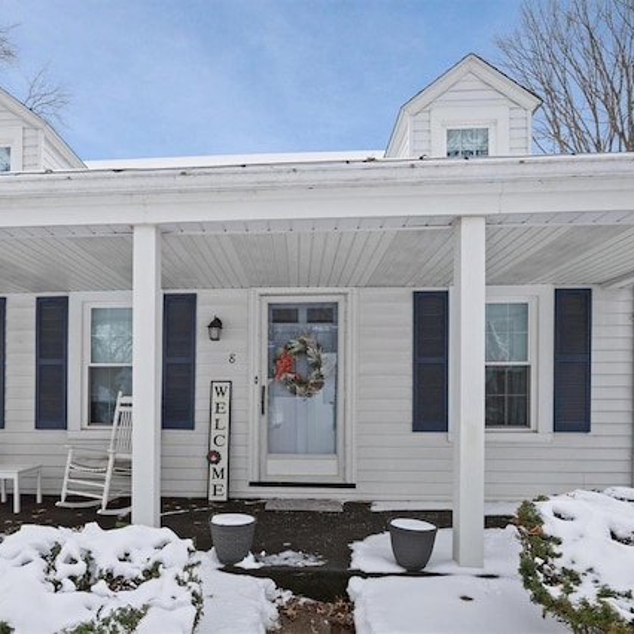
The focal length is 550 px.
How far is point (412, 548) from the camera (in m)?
3.29
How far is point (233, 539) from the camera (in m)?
3.45
